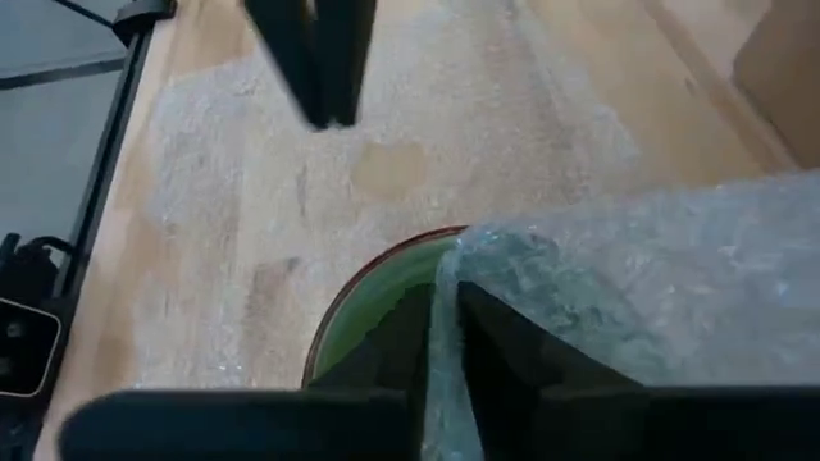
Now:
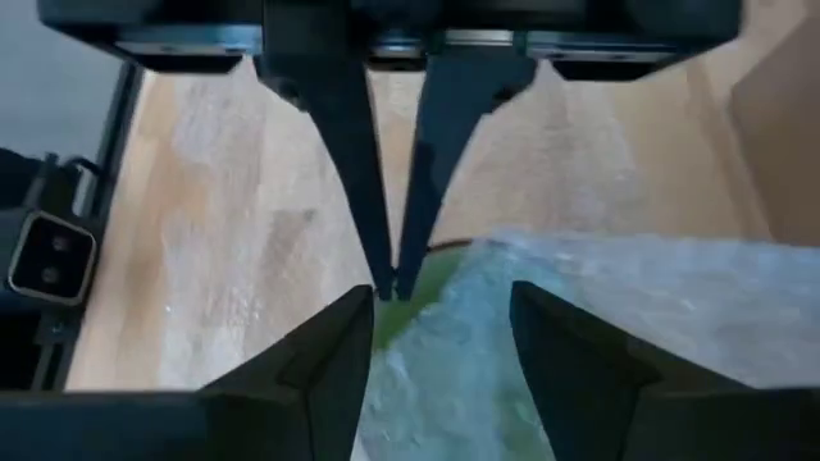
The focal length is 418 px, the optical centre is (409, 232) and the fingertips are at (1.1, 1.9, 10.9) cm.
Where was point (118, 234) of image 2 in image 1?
[89, 313]
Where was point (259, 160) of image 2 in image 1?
[236, 217]
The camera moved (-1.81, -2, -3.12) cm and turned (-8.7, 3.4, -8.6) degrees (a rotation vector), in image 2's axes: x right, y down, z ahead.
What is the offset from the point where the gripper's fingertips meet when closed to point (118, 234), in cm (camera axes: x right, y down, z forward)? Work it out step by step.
In image 1: (89, 313)
Lens distortion: small
With the camera's turn undone = (89, 313) rotated by (8.7, -3.4, 8.6) degrees = (47, 199)
Disparity in x = 47 - 118 = -71 px
Pixels from centre = 47 - 409 = -362 px
Depth = (focal length × move right - pixels from centre × move ahead) / disparity = (418 × (-1.81) - (-362) × (-3.12)) / (-71) = (-756.58 - 1129.44) / (-71) = -1886.02 / (-71) = 26.6 cm
Right of the camera ≈ -18.8 cm
Down from the camera ≈ 0.2 cm
Offset = (right, down, depth) - fingertips = (-18.8, 0.2, 26.6) - (1.1, 1.9, 10.9) = (-19.9, -1.7, 15.7) cm
If I closed now, would that point be between the fingertips? no
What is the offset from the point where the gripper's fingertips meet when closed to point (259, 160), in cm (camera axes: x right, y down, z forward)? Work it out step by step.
In image 1: (236, 217)
Lens distortion: small
With the camera's turn undone = (236, 217) rotated by (8.7, -3.4, 8.6) degrees = (211, 122)
Disparity in x = 211 - 259 = -48 px
Pixels from centre = 211 - 409 = -198 px
Depth = (focal length × move right - pixels from centre × move ahead) / disparity = (418 × (-1.81) - (-198) × (-3.12)) / (-48) = (-756.58 - 617.76) / (-48) = -1374.34 / (-48) = 28.6 cm
Right of the camera = (x - centre x) × depth / focal length = (259 - 409) × 28.6 / 418 = -10.3 cm
Down from the camera = (y - centre y) × depth / focal length = (160 - 232) × 28.6 / 418 = -4.9 cm
Offset = (right, down, depth) - fingertips = (-10.3, -4.9, 28.6) - (1.1, 1.9, 10.9) = (-11.4, -6.8, 17.7) cm
If I closed now, would that point be between the fingertips? no
